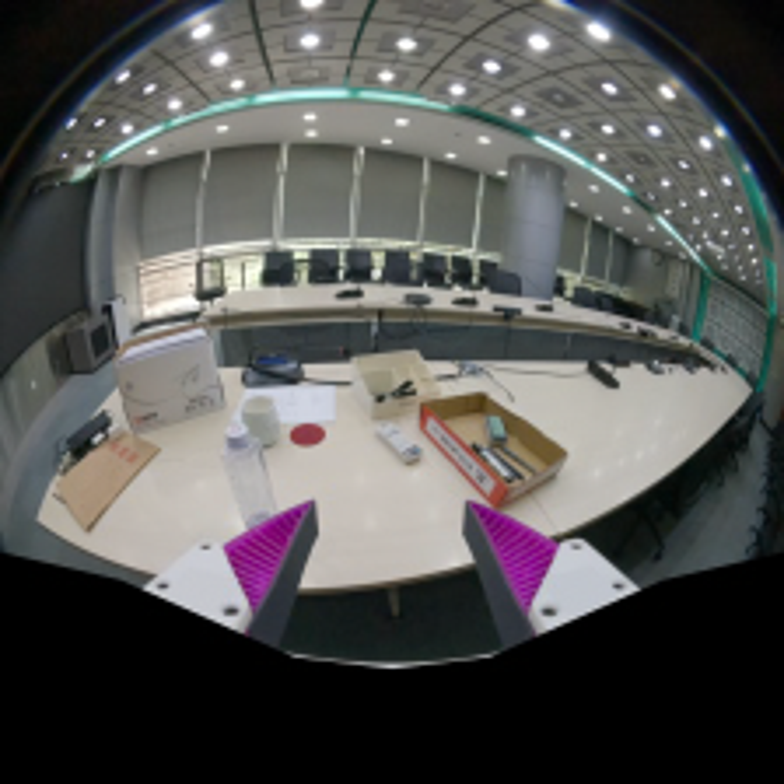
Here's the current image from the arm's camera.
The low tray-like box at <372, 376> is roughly 237 millimetres across.
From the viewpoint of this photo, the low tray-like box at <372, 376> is 887 millimetres away.
